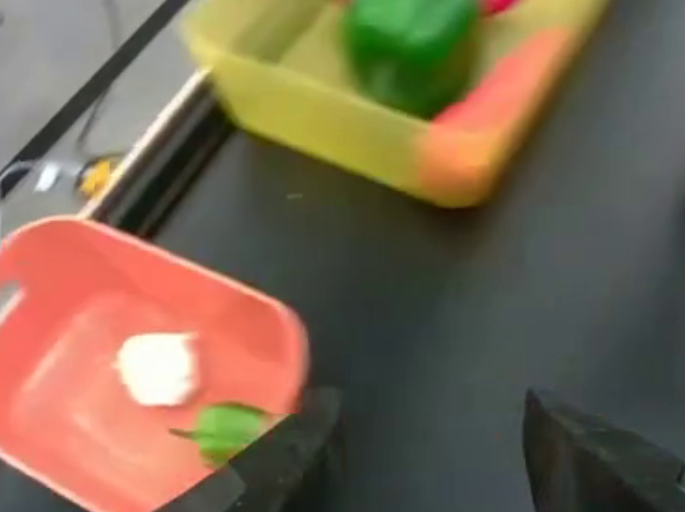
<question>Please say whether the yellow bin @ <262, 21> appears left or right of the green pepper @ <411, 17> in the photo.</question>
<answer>left</answer>
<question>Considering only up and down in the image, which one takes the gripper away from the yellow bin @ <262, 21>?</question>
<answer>down</answer>
